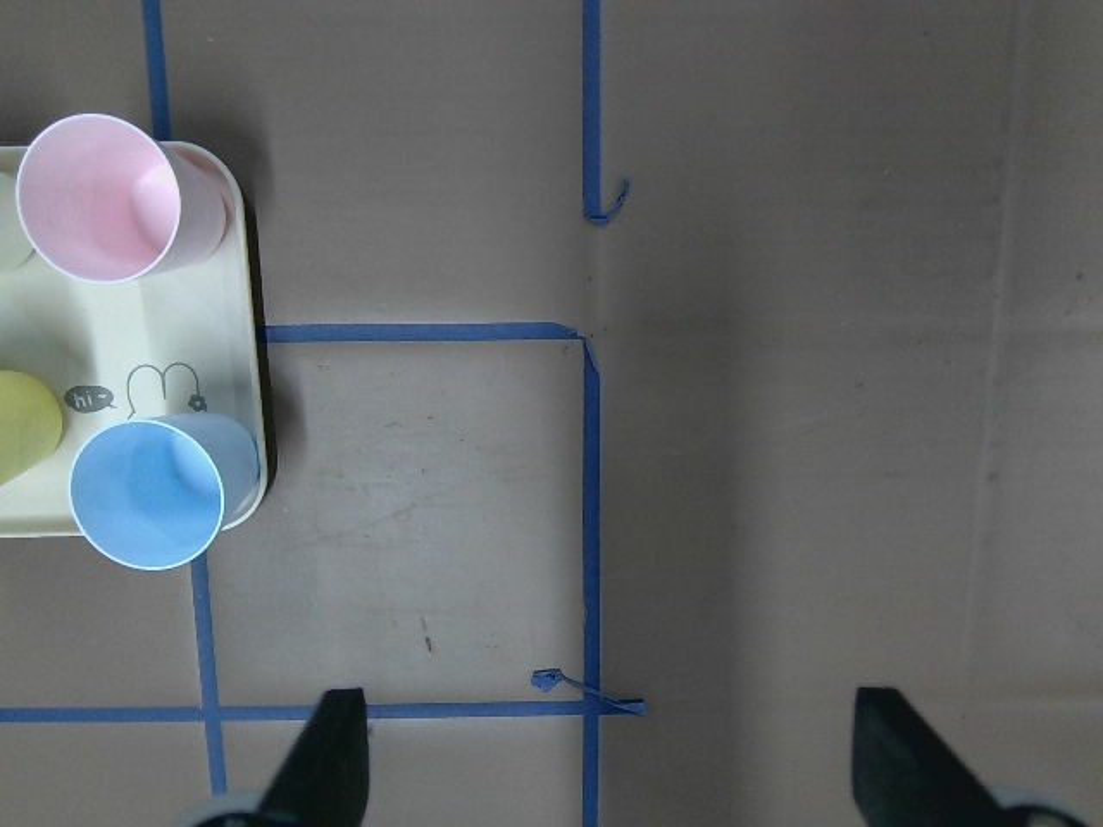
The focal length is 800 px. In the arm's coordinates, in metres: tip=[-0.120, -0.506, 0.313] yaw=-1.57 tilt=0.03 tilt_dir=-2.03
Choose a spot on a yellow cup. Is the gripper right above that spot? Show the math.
Yellow cup: at (28, 404)
Spot straight below the gripper: (568, 446)
Error right in the image: about -0.298 m
Error up in the image: about 0.037 m
Image right, in the arm's axes = (cos(yaw), sin(yaw)) = (cos(-1.57), sin(-1.57)) = (0.001, -1.000)
Image up, in the arm's axes = (-sin(yaw), cos(yaw)) = (1.000, 0.001)
Move = error right * image right + error up * image up = -0.298 * (0.001, -1.000) + 0.037 * (1.000, 0.001) = (0.037, 0.298) m
Goal = tip + move = (-0.120, -0.506) + (0.037, 0.298) = (-0.083, -0.208) m
Distance to move = sqrt(0.037^2 + 0.298^2) = 0.300 m
Lined up (within 0.02 m)? 0.300 >= 0.02, so no
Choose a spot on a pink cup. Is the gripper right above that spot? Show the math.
Pink cup: at (116, 207)
Spot straight below the gripper: (568, 446)
Error right in the image: about -0.245 m
Error up in the image: about 0.143 m
Image right, in the arm's axes = (cos(yaw), sin(yaw)) = (cos(-1.57), sin(-1.57)) = (0.001, -1.000)
Image up, in the arm's axes = (-sin(yaw), cos(yaw)) = (1.000, 0.001)
Move = error right * image right + error up * image up = -0.245 * (0.001, -1.000) + 0.143 * (1.000, 0.001) = (0.143, 0.245) m
Goal = tip + move = (-0.120, -0.506) + (0.143, 0.245) = (0.023, -0.261) m
Distance to move = sqrt(0.143^2 + 0.245^2) = 0.284 m
Lined up (within 0.02 m)? 0.284 >= 0.02, so no
